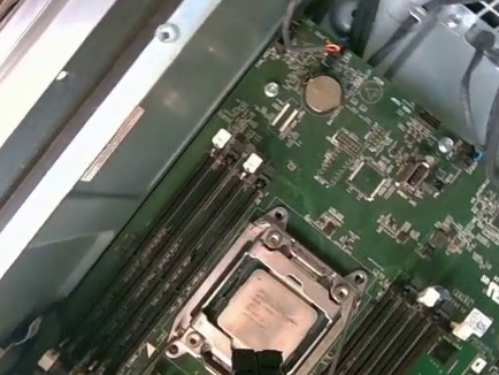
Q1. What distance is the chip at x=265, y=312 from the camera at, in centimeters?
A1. approx. 24.3 cm

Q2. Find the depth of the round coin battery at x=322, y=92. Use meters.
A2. approx. 0.246 m

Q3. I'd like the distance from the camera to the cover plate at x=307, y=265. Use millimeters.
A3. approx. 245 mm

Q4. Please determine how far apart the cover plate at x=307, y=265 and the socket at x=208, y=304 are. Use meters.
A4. approx. 0.057 m

